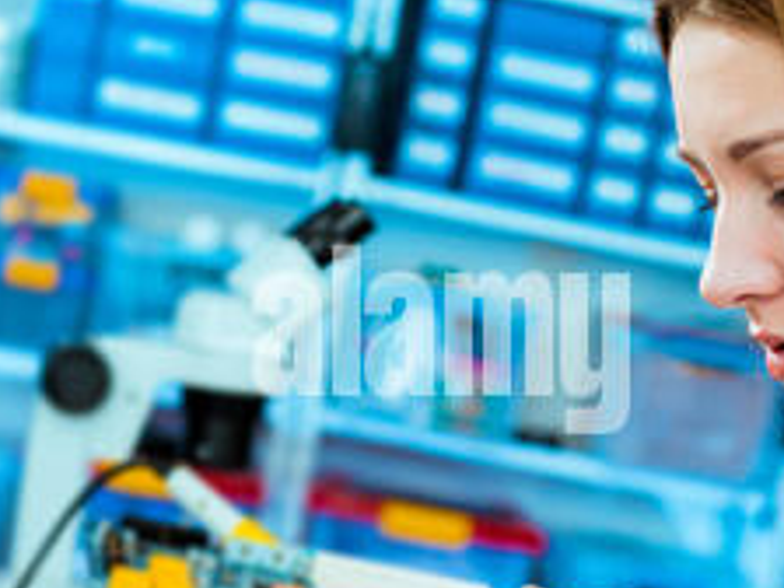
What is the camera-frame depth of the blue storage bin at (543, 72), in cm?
243.6
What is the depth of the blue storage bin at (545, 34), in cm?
243.9
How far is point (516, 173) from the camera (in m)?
2.48
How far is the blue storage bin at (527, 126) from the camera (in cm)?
246.3
